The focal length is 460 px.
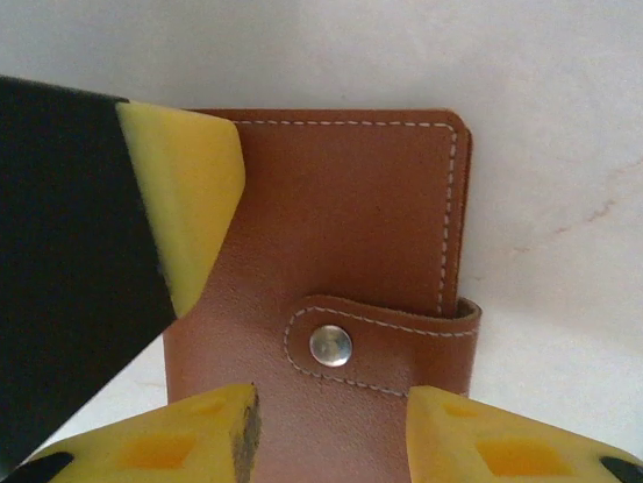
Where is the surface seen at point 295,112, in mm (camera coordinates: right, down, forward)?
(-5, -28, 99)

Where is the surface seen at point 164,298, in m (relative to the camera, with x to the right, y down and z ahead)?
(-0.025, 0.009, 0.073)

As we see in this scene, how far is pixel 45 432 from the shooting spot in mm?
63

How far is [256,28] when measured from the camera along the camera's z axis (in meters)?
0.11

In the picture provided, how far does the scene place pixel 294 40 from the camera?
0.11 meters

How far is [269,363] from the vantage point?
0.11 metres

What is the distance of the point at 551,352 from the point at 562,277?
0.064 ft

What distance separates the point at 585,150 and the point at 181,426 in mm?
98

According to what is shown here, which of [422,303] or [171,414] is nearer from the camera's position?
[171,414]

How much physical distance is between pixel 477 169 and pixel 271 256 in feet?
0.17

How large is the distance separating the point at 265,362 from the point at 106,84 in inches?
3.33

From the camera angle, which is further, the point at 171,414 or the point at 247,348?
the point at 247,348

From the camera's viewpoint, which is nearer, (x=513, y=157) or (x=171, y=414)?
(x=171, y=414)

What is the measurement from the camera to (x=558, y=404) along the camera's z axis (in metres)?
0.12

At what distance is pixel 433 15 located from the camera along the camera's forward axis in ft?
0.33

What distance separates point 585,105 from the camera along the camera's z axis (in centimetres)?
9.7

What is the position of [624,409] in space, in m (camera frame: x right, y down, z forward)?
(0.076, 0.042, 0.112)

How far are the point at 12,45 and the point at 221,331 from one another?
0.323ft

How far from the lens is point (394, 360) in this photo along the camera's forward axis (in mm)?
101

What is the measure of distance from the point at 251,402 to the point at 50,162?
0.06 m

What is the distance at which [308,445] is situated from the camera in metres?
0.11
